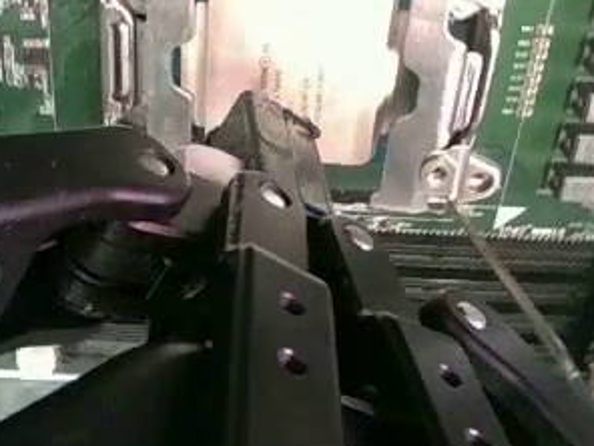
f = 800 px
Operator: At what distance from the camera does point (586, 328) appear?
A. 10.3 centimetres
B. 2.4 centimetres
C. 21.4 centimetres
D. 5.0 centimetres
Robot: C
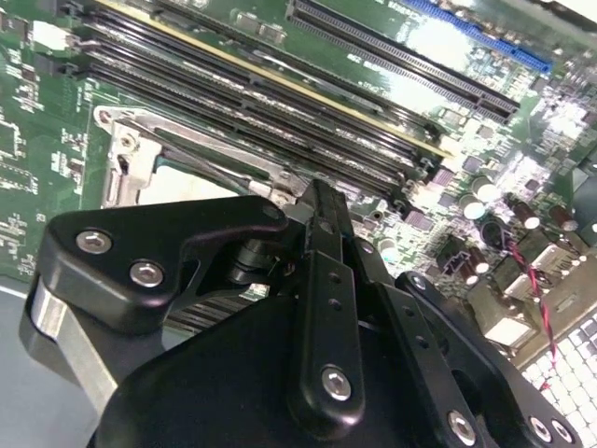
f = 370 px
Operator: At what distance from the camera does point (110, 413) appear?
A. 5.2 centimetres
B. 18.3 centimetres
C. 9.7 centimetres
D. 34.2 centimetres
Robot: A
